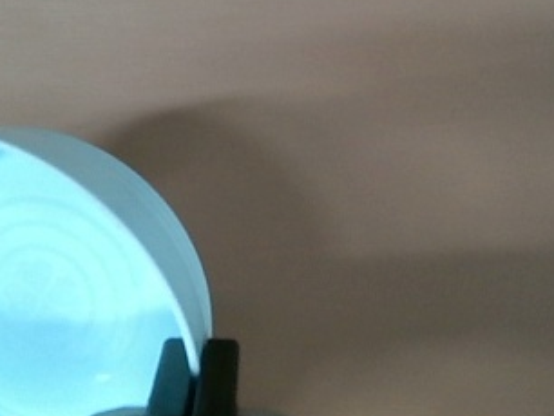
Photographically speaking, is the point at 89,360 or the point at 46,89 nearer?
the point at 89,360

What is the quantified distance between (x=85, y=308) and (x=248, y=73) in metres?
0.085

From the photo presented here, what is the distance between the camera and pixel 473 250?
21.7 centimetres

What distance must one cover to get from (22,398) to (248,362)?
76mm

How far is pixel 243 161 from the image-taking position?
222 millimetres

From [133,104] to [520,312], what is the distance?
0.449 feet

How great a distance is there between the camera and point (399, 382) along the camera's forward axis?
0.765ft

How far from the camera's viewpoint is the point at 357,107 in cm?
21.2

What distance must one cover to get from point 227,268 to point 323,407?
56 millimetres

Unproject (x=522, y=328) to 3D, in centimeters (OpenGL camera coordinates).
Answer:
(7.5, -3.6, -22.2)

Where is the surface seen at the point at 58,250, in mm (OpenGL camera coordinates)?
(-56, -11, -181)

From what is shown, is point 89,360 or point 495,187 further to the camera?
point 495,187

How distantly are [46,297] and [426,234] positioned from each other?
11.2 cm

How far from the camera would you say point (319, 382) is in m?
0.238

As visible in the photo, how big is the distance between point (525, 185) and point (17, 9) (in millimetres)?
169

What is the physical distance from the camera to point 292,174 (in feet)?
0.724

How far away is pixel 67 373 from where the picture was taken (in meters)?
0.191

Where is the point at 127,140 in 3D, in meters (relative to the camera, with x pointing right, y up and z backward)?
(-0.049, 0.022, -0.226)

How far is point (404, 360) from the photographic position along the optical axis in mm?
231

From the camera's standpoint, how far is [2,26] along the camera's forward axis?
8.74 inches

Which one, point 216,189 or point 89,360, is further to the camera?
point 216,189
